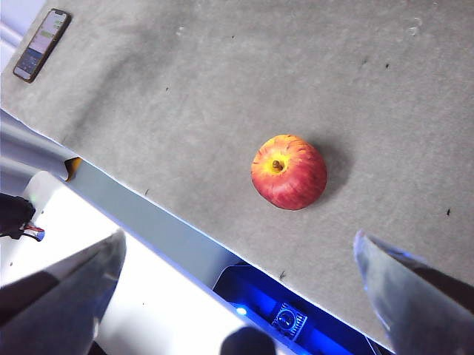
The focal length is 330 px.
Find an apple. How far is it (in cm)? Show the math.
Pixel: (289, 171)
Opposite edges: (260, 148), (319, 197)
Size in the image = sqrt((319 - 260)**2 + (197 - 148)**2) = 77 px
Real size ~ 7.3 cm
Depth = focal length * real size / size in the image = 330 * 7.3 / 77 = 31.3 cm
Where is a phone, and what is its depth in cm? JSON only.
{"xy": [43, 44], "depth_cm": 67.5}
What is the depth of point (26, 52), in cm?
69.4
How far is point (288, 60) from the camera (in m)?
0.417
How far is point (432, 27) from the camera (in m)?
0.351
